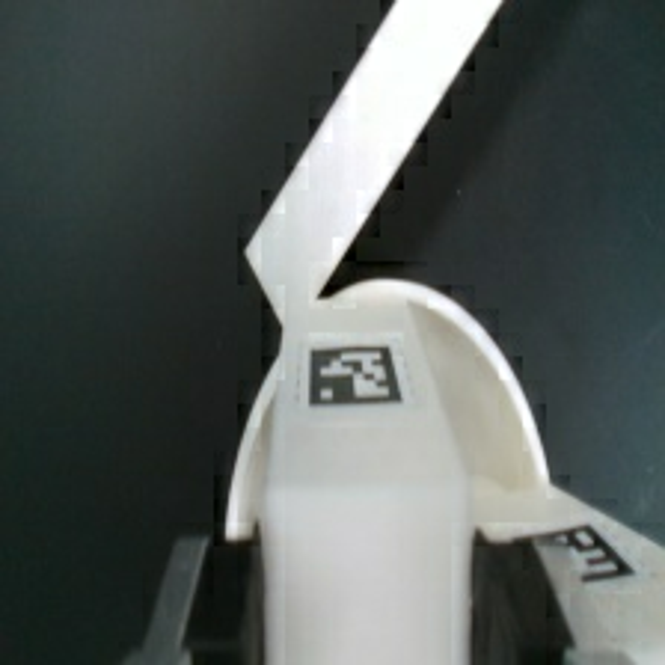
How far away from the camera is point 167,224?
0.172m

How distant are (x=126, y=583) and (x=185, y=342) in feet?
0.187

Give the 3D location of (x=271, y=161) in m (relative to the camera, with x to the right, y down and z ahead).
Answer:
(-0.024, -0.034, 0.170)

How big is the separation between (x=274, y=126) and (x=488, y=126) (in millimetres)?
77

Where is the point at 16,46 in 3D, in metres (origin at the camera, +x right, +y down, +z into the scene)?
(-0.117, -0.058, 0.171)

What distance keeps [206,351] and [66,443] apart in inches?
2.24

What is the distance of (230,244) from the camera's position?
172 mm

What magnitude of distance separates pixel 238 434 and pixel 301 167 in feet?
0.218

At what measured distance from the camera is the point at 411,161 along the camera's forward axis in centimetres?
16.9

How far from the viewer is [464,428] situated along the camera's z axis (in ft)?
0.459

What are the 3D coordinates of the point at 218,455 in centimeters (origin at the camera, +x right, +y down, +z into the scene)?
(-4.5, 2.7, 17.6)

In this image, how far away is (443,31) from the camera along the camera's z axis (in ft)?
0.447

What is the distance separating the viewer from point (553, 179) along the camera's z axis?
6.61 inches

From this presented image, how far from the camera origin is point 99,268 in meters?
0.174

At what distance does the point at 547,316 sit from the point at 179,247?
0.135 metres

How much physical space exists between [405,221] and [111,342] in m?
0.112

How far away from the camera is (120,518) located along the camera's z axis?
0.178 m

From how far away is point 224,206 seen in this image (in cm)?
17.1
